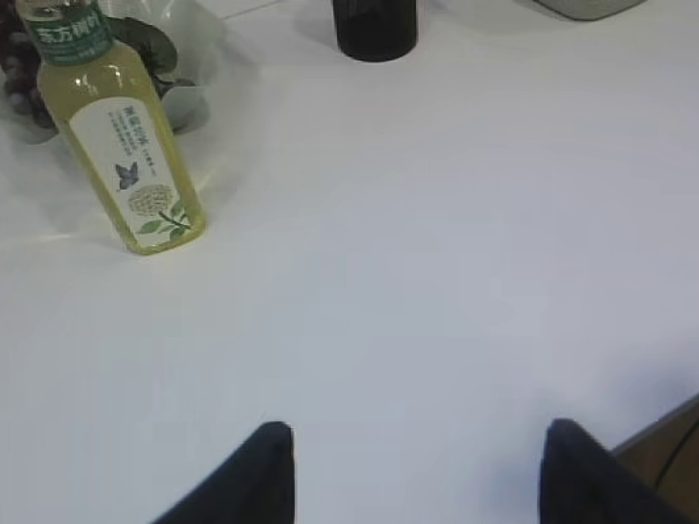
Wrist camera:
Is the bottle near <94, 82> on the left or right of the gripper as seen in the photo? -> Left!
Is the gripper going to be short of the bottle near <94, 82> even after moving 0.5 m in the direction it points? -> no
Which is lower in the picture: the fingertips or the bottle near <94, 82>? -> The fingertips are lower in the picture.
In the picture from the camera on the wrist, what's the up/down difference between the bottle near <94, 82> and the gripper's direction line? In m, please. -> About 0.053 m up.
